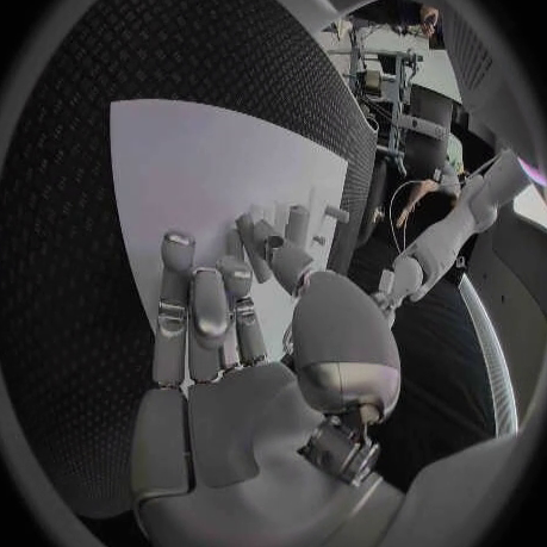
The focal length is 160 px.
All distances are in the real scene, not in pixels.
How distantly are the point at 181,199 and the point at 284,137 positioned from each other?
12.0 cm

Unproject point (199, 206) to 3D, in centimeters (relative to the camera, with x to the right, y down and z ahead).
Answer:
(-5.6, -4.1, 11.0)

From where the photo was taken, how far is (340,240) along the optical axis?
451 millimetres

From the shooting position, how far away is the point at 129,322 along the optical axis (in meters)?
0.09

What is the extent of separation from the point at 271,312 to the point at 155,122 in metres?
0.24

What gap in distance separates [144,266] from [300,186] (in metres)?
0.19

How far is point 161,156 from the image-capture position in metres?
0.08

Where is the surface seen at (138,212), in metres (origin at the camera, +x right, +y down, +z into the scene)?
(-0.086, -0.031, 0.077)

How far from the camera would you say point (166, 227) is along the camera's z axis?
0.10 meters

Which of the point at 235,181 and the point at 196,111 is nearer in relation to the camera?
the point at 196,111

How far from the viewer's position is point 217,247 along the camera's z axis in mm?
136

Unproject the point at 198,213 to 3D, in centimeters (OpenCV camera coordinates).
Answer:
(-5.8, -3.7, 11.1)

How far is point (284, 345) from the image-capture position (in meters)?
0.35

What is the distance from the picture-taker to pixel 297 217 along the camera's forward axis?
0.17m

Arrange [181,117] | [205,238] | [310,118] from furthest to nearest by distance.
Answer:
[310,118]
[205,238]
[181,117]

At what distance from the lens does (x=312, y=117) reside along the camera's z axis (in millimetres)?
173

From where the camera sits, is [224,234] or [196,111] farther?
[224,234]

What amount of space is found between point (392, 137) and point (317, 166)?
109.9 centimetres

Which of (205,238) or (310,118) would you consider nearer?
(205,238)

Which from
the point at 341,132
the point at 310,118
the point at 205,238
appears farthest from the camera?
the point at 341,132

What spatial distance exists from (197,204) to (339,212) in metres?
0.23

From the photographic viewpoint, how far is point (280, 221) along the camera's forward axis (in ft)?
0.63

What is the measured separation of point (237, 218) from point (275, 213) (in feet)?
0.18
